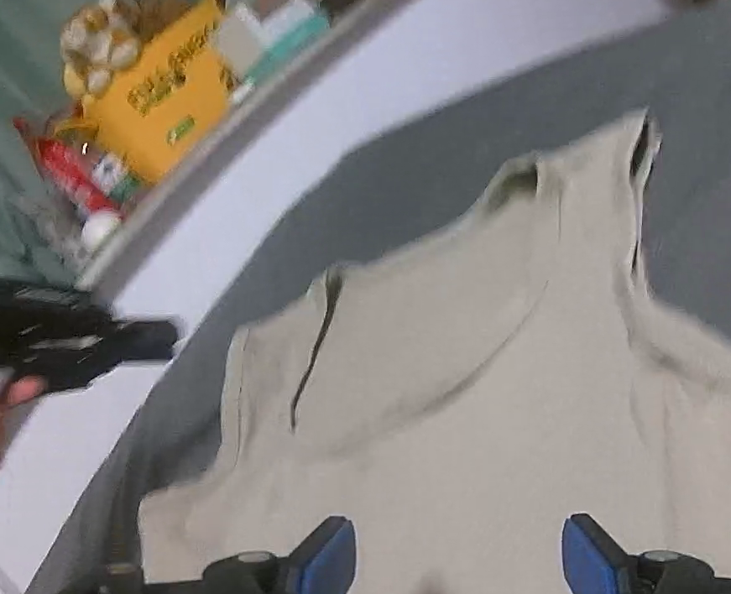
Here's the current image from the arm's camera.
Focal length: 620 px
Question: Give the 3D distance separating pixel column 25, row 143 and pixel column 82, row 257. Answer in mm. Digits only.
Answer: 320

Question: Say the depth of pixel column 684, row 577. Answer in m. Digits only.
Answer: 0.08

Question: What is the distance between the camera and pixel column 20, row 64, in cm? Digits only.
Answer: 127

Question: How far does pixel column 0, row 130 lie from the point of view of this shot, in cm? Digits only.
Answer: 125

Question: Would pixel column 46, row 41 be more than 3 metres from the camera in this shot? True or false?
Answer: False.

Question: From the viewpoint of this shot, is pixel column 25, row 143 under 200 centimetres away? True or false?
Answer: True.

